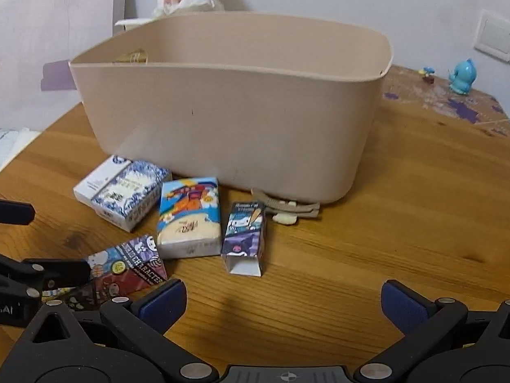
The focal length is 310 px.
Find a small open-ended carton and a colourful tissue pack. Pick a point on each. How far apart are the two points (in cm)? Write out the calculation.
Small open-ended carton: at (245, 238), depth ≈ 20.4 cm
Colourful tissue pack: at (189, 217), depth ≈ 21.5 cm
Gap in the image plane ≈ 4.5 cm
Depth gap = 21.5 − 20.4 = 1.1 cm
Distance = √(gap in the image plane² + depth gap²) = √(4.5² + 1.1²) = 4.6 cm
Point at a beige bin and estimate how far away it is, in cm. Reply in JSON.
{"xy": [229, 121], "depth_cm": 20.1}
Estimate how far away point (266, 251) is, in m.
0.227
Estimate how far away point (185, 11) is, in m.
0.446
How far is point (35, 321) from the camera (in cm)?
6.3
